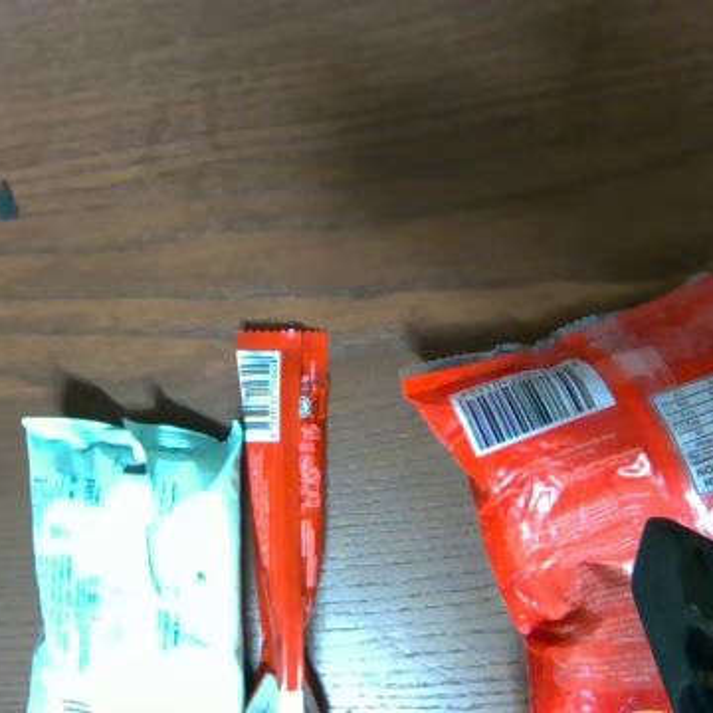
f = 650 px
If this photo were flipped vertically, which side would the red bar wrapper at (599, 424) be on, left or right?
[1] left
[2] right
[2]
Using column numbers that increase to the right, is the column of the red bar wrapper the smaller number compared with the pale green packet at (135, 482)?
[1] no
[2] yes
[1]
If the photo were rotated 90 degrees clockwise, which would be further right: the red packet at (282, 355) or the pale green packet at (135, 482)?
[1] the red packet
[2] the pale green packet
[1]
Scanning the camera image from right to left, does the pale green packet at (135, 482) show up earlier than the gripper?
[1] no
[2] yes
[1]
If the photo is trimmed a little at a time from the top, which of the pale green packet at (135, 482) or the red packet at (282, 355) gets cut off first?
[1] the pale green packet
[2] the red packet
[2]
